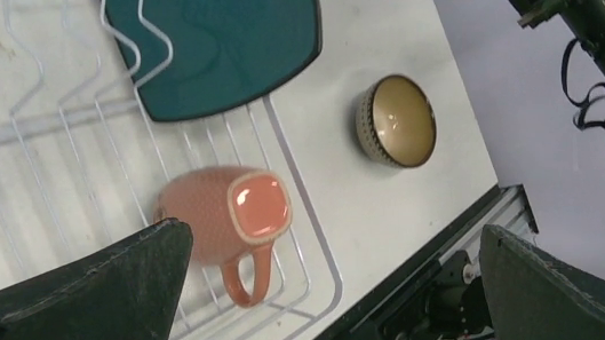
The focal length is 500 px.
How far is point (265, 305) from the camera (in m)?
0.485
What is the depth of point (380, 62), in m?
0.655
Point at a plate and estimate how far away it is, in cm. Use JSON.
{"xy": [205, 4], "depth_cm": 35.9}
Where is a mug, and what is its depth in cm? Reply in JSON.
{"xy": [228, 216], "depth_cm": 33.0}
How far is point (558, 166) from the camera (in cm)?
78.6
